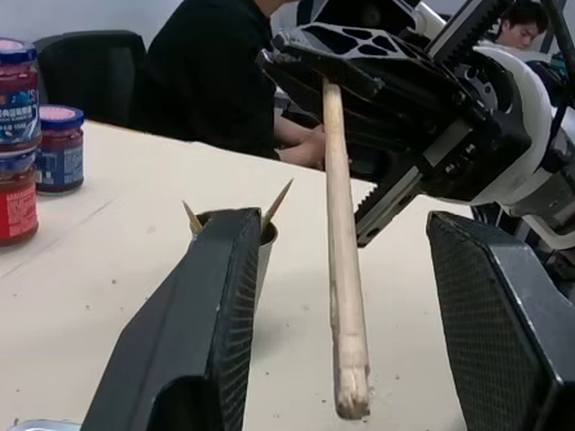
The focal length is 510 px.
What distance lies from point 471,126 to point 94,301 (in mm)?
343

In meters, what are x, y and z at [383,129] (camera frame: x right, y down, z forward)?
(0.036, -0.033, 0.191)

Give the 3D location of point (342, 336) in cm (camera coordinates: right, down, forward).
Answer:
(0.8, 1.8, 7.7)

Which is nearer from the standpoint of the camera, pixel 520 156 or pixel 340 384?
pixel 340 384

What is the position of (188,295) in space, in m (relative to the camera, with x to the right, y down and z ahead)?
(-0.014, 0.011, 0.070)

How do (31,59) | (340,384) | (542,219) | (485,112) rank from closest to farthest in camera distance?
(340,384) < (485,112) < (542,219) < (31,59)

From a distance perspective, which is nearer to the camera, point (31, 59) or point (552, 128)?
point (552, 128)

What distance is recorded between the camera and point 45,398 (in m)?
0.325

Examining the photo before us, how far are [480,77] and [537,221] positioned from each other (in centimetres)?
11.8

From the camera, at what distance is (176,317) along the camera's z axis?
6.8 cm

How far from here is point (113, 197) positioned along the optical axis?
609 millimetres

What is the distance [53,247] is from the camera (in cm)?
48.8

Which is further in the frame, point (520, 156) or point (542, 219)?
point (542, 219)

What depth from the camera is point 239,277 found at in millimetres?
76

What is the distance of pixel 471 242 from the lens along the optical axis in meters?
0.079

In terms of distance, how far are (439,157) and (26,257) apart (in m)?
0.400

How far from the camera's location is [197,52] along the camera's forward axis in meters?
0.970

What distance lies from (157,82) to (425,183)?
0.883 meters

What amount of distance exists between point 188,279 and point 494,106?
17.4cm

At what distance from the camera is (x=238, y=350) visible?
0.236 feet

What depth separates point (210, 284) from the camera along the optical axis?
7.2 centimetres

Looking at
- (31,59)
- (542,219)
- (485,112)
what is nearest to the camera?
(485,112)

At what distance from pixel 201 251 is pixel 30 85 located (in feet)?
1.445
